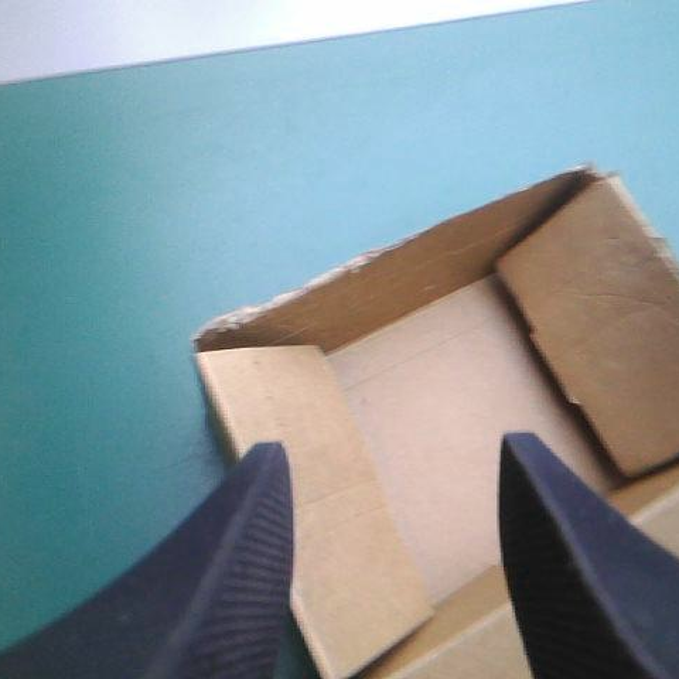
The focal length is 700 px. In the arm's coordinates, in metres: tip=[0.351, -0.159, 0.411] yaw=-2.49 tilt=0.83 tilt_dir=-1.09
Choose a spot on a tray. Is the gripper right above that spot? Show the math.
Tray: pixel (429, 410)
Where the gripper would land: (304, 590)
Error right in the picture: about 0.090 m
Error up in the picture: about 0.121 m
Picture right, in the arm's axes = (cos(yaw), sin(yaw)) = (cos(-2.49), sin(-2.49)) = (-0.795, -0.606)
Picture up, in the arm's axes = (-sin(yaw), cos(yaw)) = (0.606, -0.795)
Move = error right * picture right + error up * picture up = 0.090 * (-0.795, -0.606) + 0.121 * (0.606, -0.795) = (0.002, -0.151) m
New position = tip + move = (0.351, -0.159) + (0.002, -0.151) = (0.353, -0.310) m
Distance to move = sqrt(0.002^2 + (-0.151)^2) = 0.151 m
Lined up (within 0.02 m)? 0.151 >= 0.02, so no
